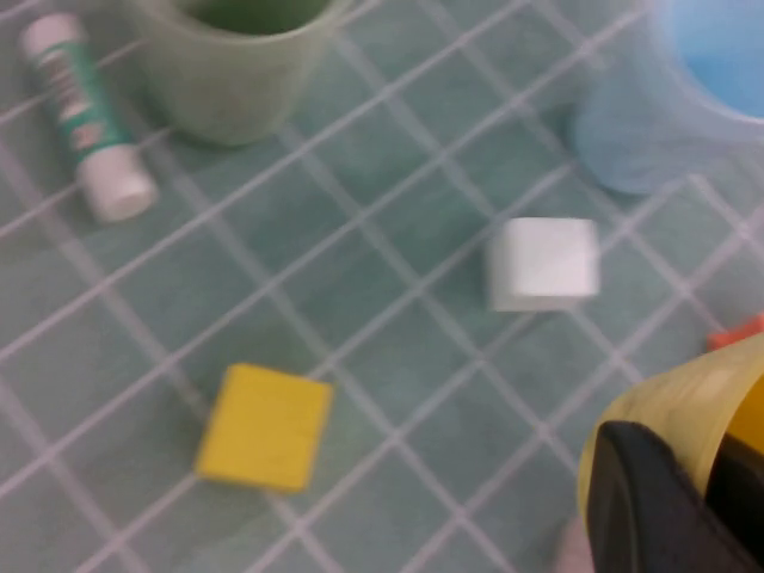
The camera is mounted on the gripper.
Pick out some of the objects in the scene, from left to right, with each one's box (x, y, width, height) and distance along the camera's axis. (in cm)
1. green and white tube: [21, 14, 137, 208], 27.5 cm
2. green cup: [124, 0, 226, 146], 24.5 cm
3. yellow block: [196, 364, 136, 128], 24.0 cm
4. white cube: [487, 217, 113, 95], 29.3 cm
5. blue plastic cup: [572, 0, 192, 193], 26.1 cm
6. red block: [707, 314, 57, 37], 33.2 cm

